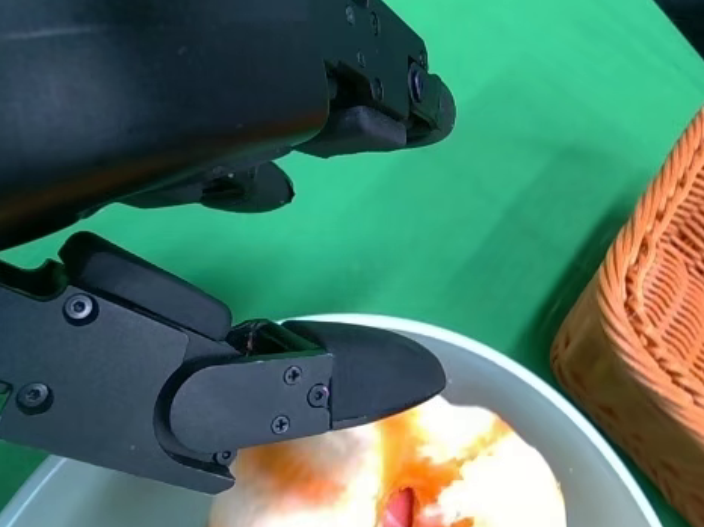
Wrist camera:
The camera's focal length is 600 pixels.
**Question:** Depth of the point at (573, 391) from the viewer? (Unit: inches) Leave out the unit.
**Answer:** 11.4

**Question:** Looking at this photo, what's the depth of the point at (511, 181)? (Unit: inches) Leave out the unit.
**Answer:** 13.4

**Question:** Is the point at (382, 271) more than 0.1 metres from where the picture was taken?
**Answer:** Yes.

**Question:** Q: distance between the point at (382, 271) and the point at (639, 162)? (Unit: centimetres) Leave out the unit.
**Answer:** 21.3

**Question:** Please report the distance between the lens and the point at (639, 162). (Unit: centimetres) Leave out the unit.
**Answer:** 38.9

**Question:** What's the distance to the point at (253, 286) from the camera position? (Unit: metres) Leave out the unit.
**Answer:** 0.261

